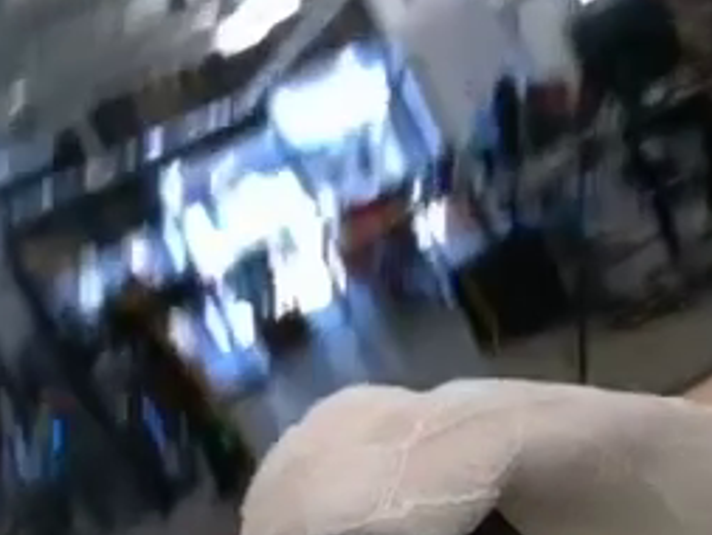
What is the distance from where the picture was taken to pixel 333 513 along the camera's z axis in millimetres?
89

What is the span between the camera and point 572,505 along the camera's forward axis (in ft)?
0.33

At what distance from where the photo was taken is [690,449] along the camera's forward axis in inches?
4.26

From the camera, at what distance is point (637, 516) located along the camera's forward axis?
4.11 inches

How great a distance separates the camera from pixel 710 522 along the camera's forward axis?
0.11m
